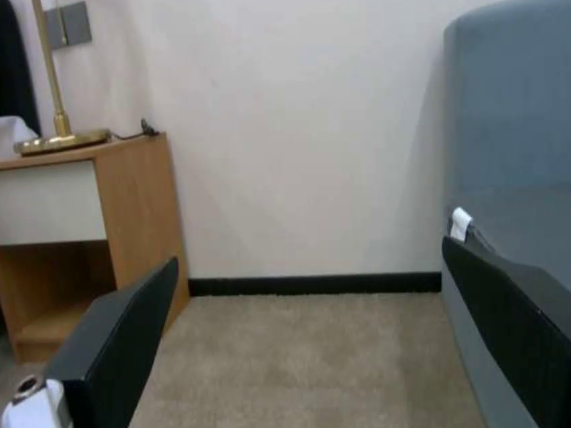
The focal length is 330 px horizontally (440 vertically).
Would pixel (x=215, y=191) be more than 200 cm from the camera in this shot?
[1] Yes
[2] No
2
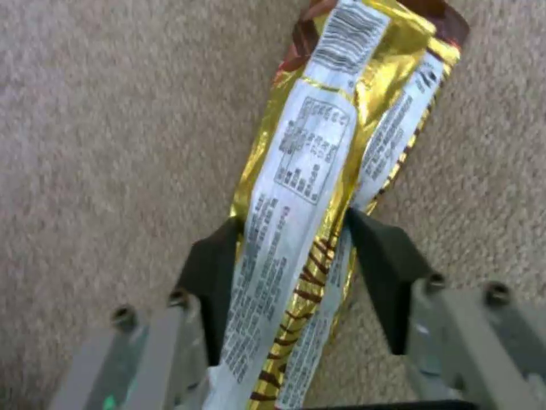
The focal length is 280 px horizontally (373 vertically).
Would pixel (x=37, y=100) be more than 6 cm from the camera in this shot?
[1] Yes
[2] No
1
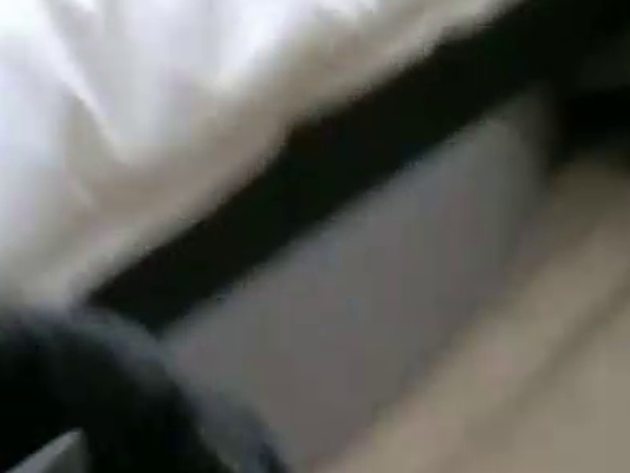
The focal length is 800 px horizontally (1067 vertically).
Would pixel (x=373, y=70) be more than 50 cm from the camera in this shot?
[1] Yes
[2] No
1
